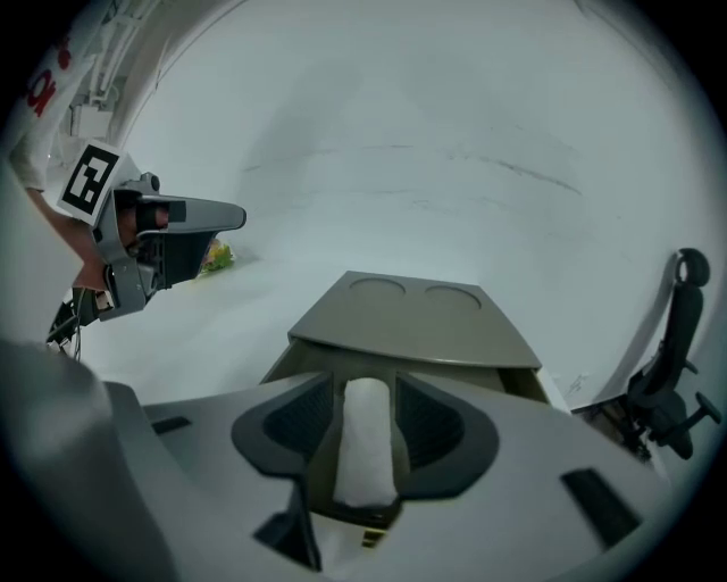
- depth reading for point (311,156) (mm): 367
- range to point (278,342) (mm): 217
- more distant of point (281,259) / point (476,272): point (281,259)
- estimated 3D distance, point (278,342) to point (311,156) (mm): 442
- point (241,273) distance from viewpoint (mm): 420
